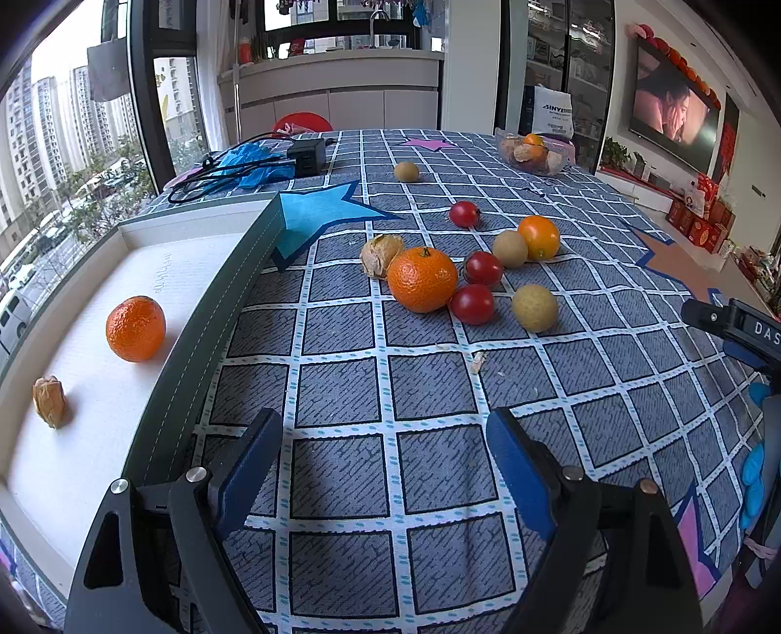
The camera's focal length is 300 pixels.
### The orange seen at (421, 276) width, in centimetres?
That'd be about 3.6 centimetres.

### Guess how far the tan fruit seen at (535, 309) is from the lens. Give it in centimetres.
14.2 centimetres or so.

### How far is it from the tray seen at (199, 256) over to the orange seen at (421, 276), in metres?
About 0.184 metres, straight-line.

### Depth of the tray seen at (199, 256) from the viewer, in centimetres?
20.8 centimetres, roughly.

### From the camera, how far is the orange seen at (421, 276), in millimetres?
The orange seen at (421, 276) sits about 146 millimetres away.

